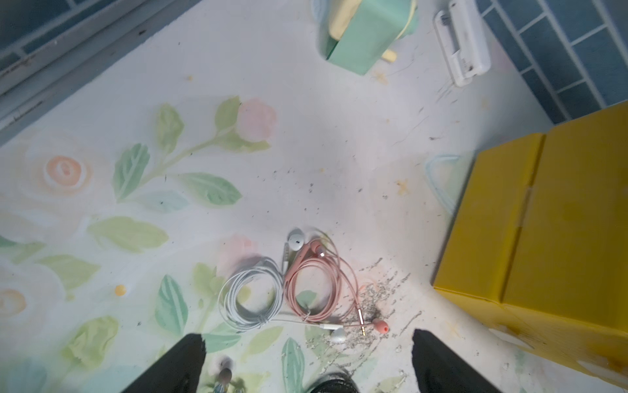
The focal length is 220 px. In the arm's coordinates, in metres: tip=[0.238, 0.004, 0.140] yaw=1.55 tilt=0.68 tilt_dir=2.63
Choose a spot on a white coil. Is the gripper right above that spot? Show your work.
White coil: pixel (251, 295)
Spot straight below the gripper: (260, 282)
Gap right in the image ~ -0.009 m
Gap up in the image ~ -0.012 m
Image right, in the arm's axes = (cos(yaw), sin(yaw)) = (cos(1.55), sin(1.55)) = (0.021, 1.000)
Image up, in the arm's axes = (-sin(yaw), cos(yaw)) = (-1.000, 0.021)
Move = gap right * image right + gap up * image up = -0.009 * (0.021, 1.000) + (-0.012) * (-1.000, 0.021) = (0.012, -0.009) m
New position = tip + move = (0.238, 0.004) + (0.012, -0.009) = (0.250, -0.005) m
Distance to move = sqrt(0.012**2 + (-0.009)**2) = 0.015 m
Lined up (within 0.02 m)? 0.015 < 0.02, so yes
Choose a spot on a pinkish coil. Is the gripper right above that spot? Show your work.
Pinkish coil: pixel (316, 289)
Spot straight below the gripper: (260, 282)
Gap right in the image ~ 0.058 m
Gap up in the image ~ -0.011 m
Image right, in the arm's axes = (cos(yaw), sin(yaw)) = (cos(1.55), sin(1.55)) = (0.021, 1.000)
Image up, in the arm's axes = (-sin(yaw), cos(yaw)) = (-1.000, 0.021)
Move = gap right * image right + gap up * image up = 0.058 * (0.021, 1.000) + (-0.011) * (-1.000, 0.021) = (0.012, 0.058) m
New position = tip + move = (0.238, 0.004) + (0.012, 0.058) = (0.250, 0.062) m
Distance to move = sqrt(0.012**2 + 0.058**2) = 0.059 m
Lined up (within 0.02 m)? 0.059 >= 0.02, so no
